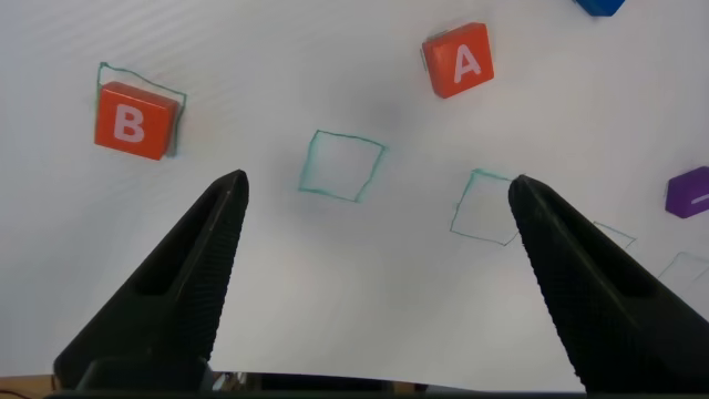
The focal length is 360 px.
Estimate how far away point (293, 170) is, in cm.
21.3
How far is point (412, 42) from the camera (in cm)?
19.2
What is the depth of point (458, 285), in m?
0.283
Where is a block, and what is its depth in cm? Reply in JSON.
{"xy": [456, 51], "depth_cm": 18.2}
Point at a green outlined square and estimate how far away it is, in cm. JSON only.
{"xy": [503, 223], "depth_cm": 26.1}
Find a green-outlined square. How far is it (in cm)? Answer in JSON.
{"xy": [306, 186], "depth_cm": 21.9}
